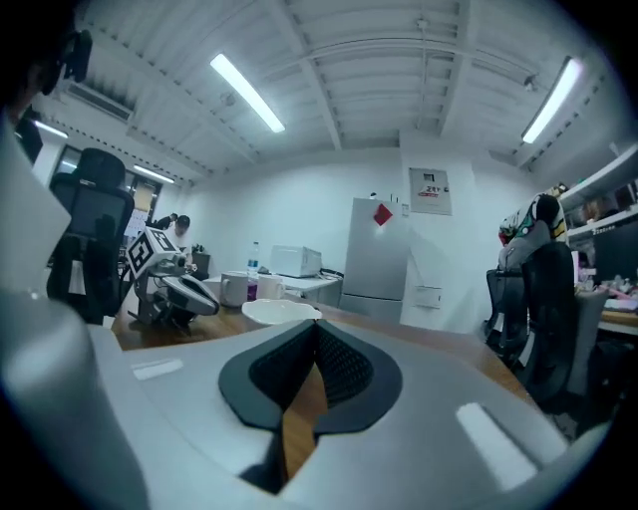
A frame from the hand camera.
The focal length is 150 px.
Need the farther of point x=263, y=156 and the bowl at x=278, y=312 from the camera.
point x=263, y=156
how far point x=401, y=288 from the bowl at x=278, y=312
1.14m
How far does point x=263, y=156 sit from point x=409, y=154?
2.52m
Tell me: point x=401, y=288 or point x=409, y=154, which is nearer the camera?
point x=401, y=288
